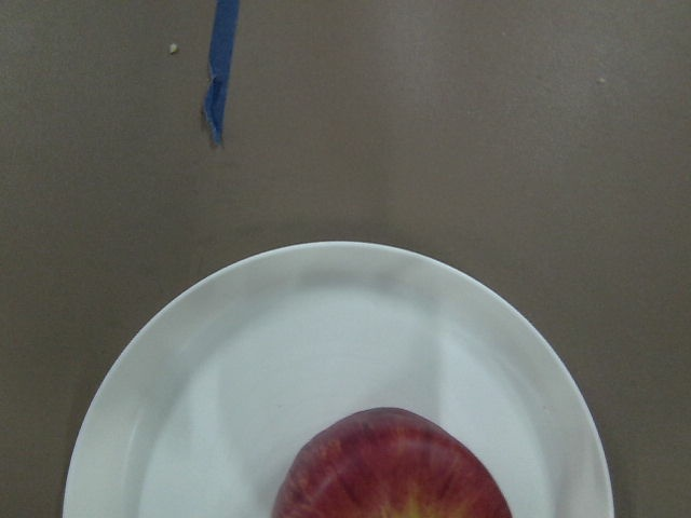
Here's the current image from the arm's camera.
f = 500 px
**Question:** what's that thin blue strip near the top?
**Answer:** a piece of blue tape

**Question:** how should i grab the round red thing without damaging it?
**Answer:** grip it gently around its sides so it doesn't bruise

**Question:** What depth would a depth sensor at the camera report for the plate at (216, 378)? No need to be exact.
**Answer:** 19 cm

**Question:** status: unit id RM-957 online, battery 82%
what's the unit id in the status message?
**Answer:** the unit id is RM-957.

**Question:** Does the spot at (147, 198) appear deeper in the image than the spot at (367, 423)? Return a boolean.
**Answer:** true

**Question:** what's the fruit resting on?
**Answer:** the apple is sitting on a white plate.

